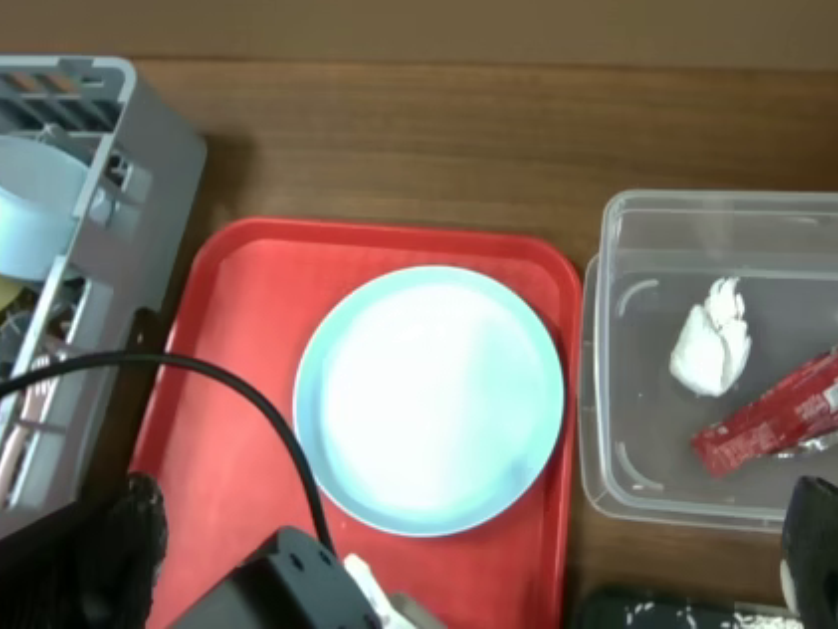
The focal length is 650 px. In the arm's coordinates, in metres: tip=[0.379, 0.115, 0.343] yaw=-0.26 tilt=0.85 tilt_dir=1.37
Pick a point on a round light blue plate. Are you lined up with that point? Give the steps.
Round light blue plate: at (430, 397)
Spot straight below the gripper: (511, 544)
Gap right in the image ≈ -0.055 m
Gap up in the image ≈ 0.096 m
Image right, in the arm's axes = (cos(yaw), sin(yaw)) = (cos(-0.26), sin(-0.26)) = (0.966, -0.257)
Image up, in the arm's axes = (-sin(yaw), cos(yaw)) = (0.257, 0.966)
Move = gap right * image right + gap up * image up = -0.055 * (0.966, -0.257) + 0.096 * (0.257, 0.966) = (-0.028, 0.107) m
Goal = tip + move = (0.379, 0.115) + (-0.028, 0.107) = (0.351, 0.222) m
Length of the move = sqrt((-0.028)^2 + 0.107^2) = 0.111 m
Lined up (within 0.02 m)? 0.111 >= 0.02, so no
